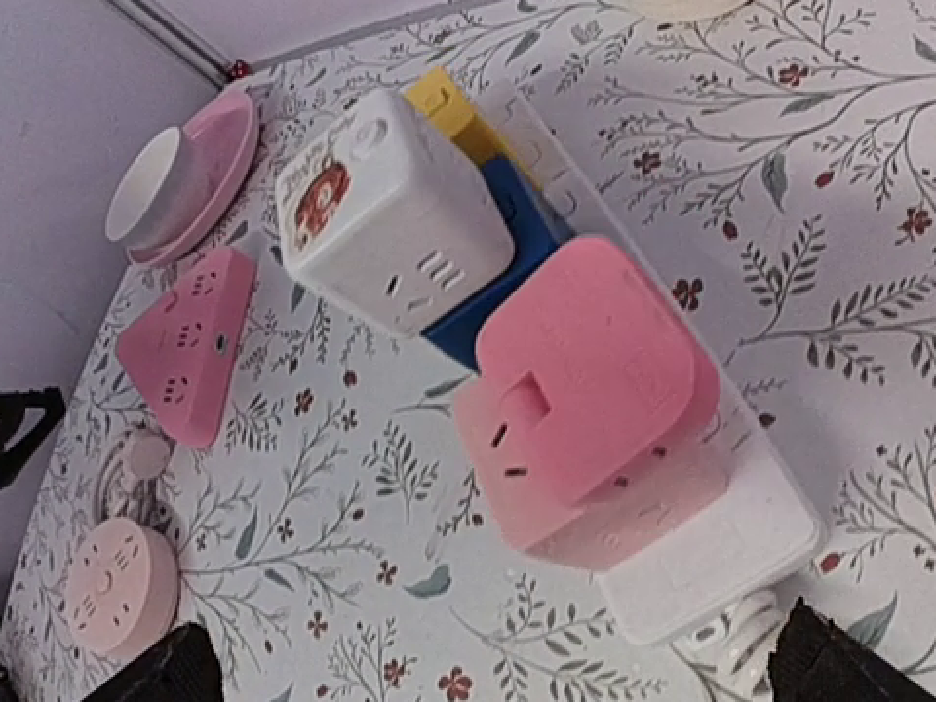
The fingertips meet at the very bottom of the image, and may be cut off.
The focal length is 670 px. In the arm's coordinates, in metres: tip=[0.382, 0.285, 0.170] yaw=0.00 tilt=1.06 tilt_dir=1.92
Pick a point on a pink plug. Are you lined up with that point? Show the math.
Pink plug: at (591, 404)
Spot straight below the gripper: (716, 656)
Gap right in the picture ~ -0.003 m
Gap up in the picture ~ 0.063 m
Picture right, in the arm's axes = (cos(yaw), sin(yaw)) = (cos(0.00), sin(0.00)) = (1.000, 0.000)
Picture up, in the arm's axes = (-sin(yaw), cos(yaw)) = (0.000, 1.000)
Move = gap right * picture right + gap up * picture up = -0.003 * (1.000, 0.000) + 0.063 * (0.000, 1.000) = (-0.003, 0.063) m
Target = tip + move = (0.382, 0.285) + (-0.003, 0.063) = (0.379, 0.348) m
Length of the move = sqrt((-0.003)**2 + 0.063**2) = 0.063 m
Lined up (within 0.02 m)? 0.063 >= 0.02, so no
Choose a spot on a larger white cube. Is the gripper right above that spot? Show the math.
Larger white cube: at (392, 229)
Spot straight below the gripper: (716, 656)
Gap right in the picture ~ -0.046 m
Gap up in the picture ~ 0.119 m
Picture right, in the arm's axes = (cos(yaw), sin(yaw)) = (cos(0.00), sin(0.00)) = (1.000, 0.000)
Picture up, in the arm's axes = (-sin(yaw), cos(yaw)) = (0.000, 1.000)
Move = gap right * picture right + gap up * picture up = -0.046 * (1.000, 0.000) + 0.119 * (0.000, 1.000) = (-0.046, 0.119) m
Target = tip + move = (0.382, 0.285) + (-0.046, 0.119) = (0.336, 0.404) m
Length of the move = sqrt((-0.046)**2 + 0.119**2) = 0.128 m
Lined up (within 0.02 m)? 0.128 >= 0.02, so no
